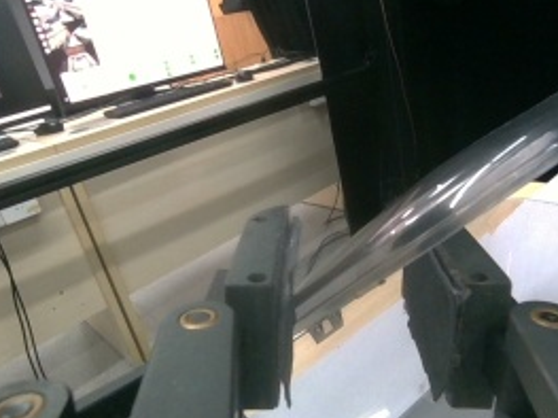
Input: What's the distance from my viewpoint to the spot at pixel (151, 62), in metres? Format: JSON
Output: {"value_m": 1.62}
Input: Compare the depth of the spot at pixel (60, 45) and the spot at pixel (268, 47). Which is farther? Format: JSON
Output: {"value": "spot at pixel (268, 47)"}
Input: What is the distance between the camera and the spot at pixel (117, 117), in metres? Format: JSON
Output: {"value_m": 1.44}
